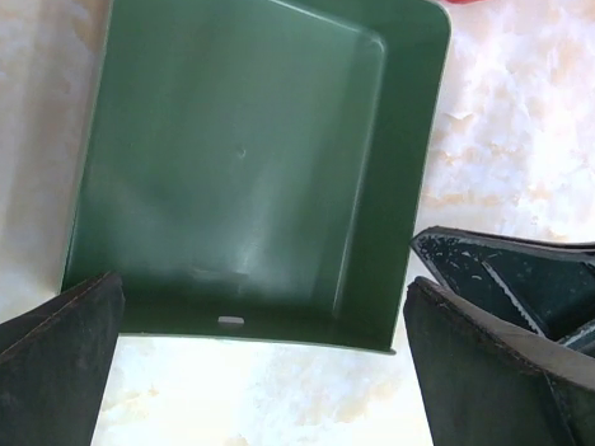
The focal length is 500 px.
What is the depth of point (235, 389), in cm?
31.9
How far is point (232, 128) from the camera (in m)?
0.298
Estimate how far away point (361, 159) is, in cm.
33.3
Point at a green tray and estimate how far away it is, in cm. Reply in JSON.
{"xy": [252, 179], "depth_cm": 30.6}
